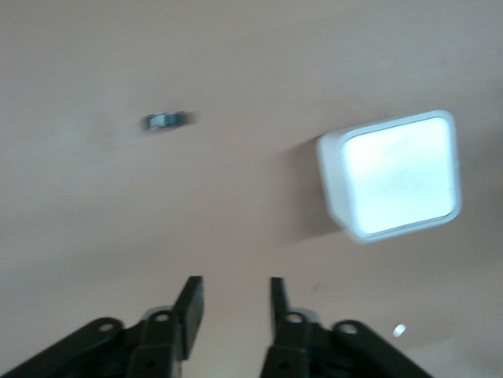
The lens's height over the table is 494 mm.
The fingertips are 345 mm off the table.
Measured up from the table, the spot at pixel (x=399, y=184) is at 124 mm.
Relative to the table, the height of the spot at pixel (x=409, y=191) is 124 mm.
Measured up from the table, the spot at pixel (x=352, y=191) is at 123 mm.
